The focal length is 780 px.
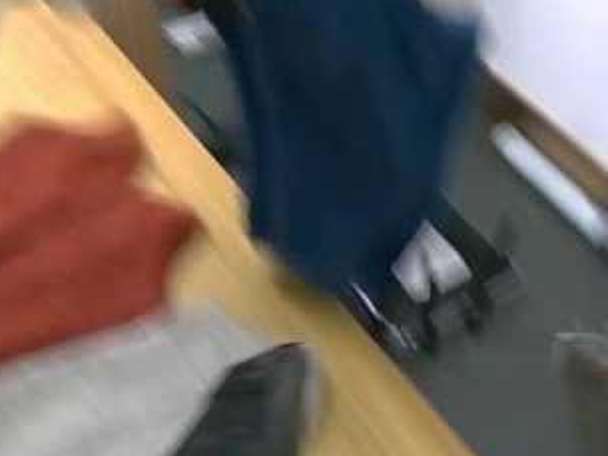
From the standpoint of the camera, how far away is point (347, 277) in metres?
0.37

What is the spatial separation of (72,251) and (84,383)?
8.0cm

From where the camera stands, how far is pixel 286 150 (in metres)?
0.33

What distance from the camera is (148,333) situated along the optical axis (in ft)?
1.18

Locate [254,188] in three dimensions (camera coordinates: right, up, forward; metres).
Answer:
(-0.022, 0.018, 0.366)

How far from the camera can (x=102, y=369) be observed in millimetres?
346

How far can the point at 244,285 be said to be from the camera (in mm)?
387

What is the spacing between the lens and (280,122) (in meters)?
0.32

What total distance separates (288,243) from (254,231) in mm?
28

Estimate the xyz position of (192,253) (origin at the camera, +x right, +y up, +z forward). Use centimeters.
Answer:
(-5.6, -1.4, 40.4)

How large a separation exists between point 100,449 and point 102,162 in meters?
0.18

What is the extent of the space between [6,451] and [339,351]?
0.15 meters

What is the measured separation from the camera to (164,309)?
375 mm

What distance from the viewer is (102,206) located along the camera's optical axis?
1.379 ft

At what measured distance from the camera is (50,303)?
0.37 meters

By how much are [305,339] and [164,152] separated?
0.16 meters

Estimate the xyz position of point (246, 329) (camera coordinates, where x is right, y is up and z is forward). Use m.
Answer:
(-0.026, -0.048, 0.359)
